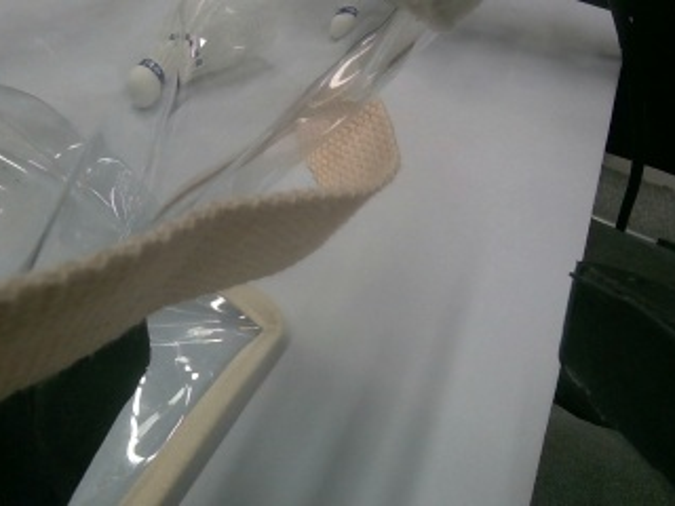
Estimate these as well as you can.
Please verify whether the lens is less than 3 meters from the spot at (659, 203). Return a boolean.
True
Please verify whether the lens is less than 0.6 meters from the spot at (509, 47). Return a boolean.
True
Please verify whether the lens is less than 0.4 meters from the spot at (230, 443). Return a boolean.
True
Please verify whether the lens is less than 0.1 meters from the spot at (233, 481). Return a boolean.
False
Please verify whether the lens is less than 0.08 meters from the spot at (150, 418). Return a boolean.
False
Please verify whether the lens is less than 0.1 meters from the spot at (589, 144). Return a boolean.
False
